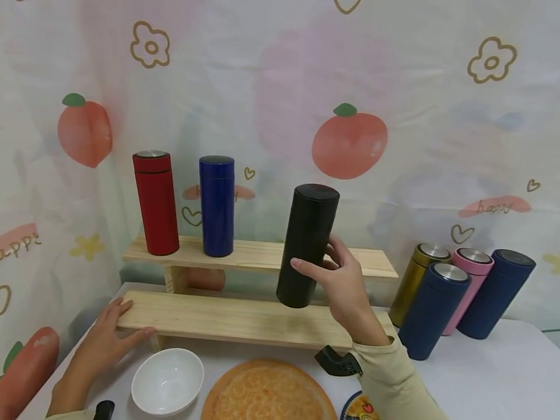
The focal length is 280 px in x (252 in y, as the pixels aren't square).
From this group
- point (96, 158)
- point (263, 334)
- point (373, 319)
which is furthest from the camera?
point (96, 158)

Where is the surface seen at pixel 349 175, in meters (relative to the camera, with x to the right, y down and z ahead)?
(0.145, -0.082, 0.612)

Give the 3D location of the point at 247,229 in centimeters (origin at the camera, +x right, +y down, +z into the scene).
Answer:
(-7.6, 5.1, 65.6)

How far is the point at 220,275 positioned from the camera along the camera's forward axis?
696 millimetres

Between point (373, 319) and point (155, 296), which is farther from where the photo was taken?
point (155, 296)

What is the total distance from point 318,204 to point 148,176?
0.310 metres

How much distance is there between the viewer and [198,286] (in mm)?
706

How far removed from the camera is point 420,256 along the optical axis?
58.5cm

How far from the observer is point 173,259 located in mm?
545

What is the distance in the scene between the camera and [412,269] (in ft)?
1.992

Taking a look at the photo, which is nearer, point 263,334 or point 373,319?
point 373,319

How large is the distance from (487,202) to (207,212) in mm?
574

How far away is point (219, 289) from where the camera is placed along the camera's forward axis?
2.338ft

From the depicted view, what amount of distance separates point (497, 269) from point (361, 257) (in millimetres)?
241

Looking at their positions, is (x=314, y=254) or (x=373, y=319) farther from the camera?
(x=314, y=254)

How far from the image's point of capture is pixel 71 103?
0.494 m

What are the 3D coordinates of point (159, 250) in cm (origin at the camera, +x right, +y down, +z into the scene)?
(-24.6, 9.2, 55.4)

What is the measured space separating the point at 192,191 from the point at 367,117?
391 millimetres

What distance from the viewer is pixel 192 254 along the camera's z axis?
0.569m

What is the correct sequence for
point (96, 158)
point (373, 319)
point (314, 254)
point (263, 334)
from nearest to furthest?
point (373, 319) → point (314, 254) → point (263, 334) → point (96, 158)

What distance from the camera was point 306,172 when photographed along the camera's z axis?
0.598 meters

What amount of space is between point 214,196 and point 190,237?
0.179m

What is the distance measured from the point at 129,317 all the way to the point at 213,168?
0.358m
